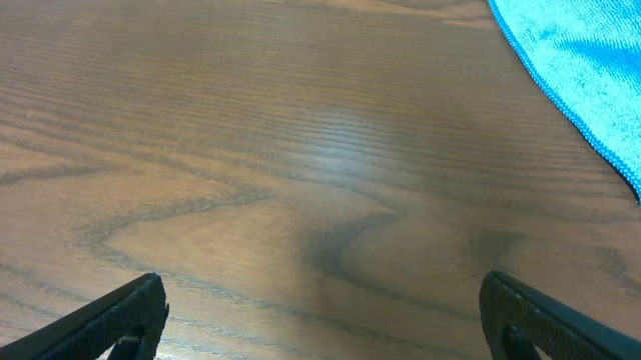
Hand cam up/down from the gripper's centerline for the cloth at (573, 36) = Up
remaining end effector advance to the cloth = 213 mm
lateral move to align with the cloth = Right 205 mm
